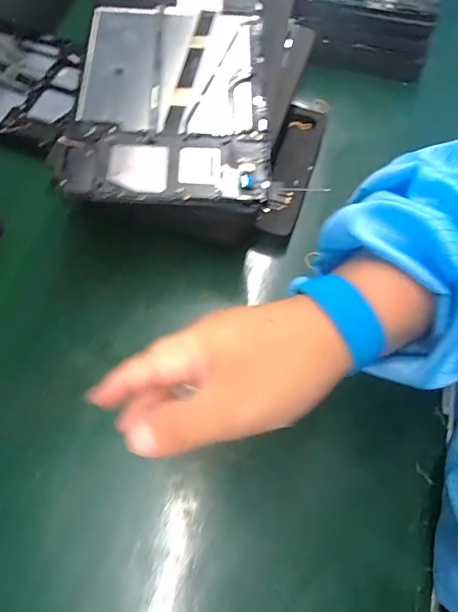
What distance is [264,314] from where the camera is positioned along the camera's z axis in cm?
19.4

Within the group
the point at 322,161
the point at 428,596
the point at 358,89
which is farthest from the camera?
the point at 358,89

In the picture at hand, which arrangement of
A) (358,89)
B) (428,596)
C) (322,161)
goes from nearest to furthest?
(428,596), (322,161), (358,89)

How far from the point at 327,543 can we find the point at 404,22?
1.623 ft

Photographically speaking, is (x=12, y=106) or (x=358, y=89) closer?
(x=12, y=106)

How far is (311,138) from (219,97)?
0.444 feet

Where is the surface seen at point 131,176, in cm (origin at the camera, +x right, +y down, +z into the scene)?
(-7.2, -9.4, 29.4)

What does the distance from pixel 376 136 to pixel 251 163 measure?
214 mm

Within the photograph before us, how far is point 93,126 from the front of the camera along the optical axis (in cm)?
30.3

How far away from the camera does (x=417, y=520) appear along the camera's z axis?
309 millimetres

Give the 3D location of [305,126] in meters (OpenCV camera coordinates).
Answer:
(0.077, -0.184, 0.430)

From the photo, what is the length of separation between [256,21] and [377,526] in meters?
0.421

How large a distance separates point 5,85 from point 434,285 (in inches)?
19.27

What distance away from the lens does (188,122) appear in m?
0.320

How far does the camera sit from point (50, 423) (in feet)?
1.075

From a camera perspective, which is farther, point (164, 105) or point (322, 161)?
point (322, 161)

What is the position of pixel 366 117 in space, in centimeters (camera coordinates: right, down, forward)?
(14.8, -20.6, 46.2)

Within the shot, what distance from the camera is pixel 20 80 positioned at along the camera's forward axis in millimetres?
449

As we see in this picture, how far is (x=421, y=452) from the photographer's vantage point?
1.056ft

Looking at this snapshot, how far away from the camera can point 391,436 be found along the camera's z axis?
32.7cm

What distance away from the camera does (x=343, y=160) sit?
1.413ft

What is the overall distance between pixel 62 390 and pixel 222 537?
0.562 ft

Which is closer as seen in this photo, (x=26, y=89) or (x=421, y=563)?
(x=421, y=563)
